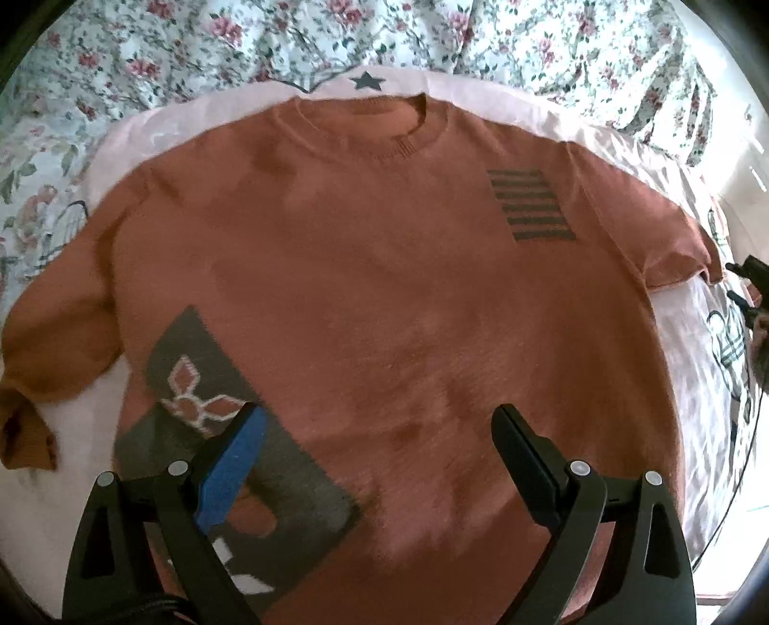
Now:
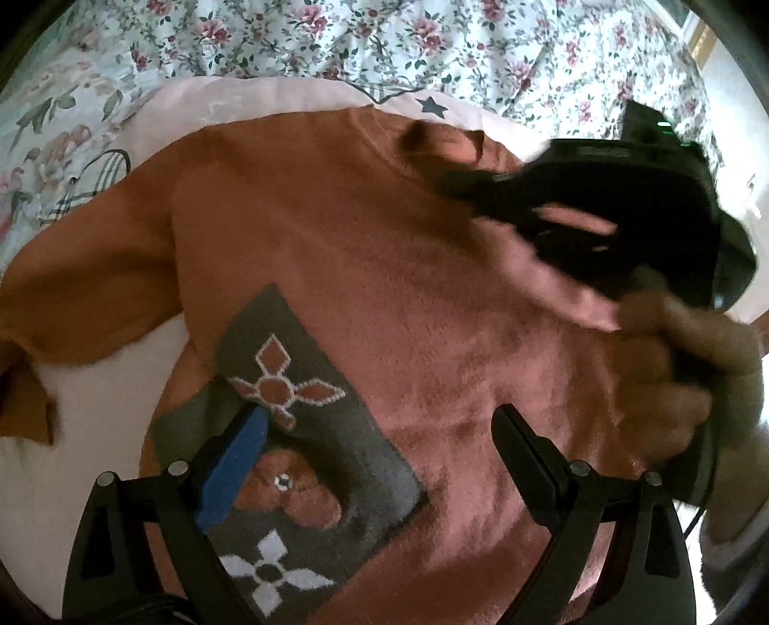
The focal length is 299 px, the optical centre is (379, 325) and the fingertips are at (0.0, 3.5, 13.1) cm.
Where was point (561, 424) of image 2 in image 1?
[543, 416]
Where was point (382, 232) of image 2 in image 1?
[311, 229]
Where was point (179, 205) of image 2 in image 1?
[120, 244]
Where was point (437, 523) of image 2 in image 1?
[375, 538]
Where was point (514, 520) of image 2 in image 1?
[484, 530]
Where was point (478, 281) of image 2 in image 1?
[420, 262]
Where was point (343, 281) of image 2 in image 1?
[266, 290]
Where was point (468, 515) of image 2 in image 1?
[416, 529]
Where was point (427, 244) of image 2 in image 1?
[361, 232]
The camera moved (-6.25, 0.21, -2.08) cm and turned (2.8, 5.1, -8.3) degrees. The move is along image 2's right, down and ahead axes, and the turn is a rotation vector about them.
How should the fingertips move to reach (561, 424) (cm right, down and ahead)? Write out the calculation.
Match in image 1: (543, 416)
Lens distortion: too large to triangulate
Estimated depth ≈ 19.4 cm
Right of the camera ≈ 14.3 cm
Down from the camera ≈ 7.8 cm
Offset = (right, down, depth) - fingertips = (14.3, 7.8, 19.4) - (0.0, 3.5, 13.1) = (14.3, 4.3, 6.3) cm
Between the fingers? no
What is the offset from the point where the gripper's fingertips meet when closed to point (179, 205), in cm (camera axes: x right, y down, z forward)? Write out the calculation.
Match in image 1: (120, 244)
Lens distortion: too large to triangulate
Estimated depth ≈ 17.3 cm
Right of the camera ≈ -14.9 cm
Down from the camera ≈ -9.0 cm
Offset = (right, down, depth) - fingertips = (-14.9, -9.0, 17.3) - (0.0, 3.5, 13.1) = (-14.9, -12.5, 4.2) cm
Between the fingers? no
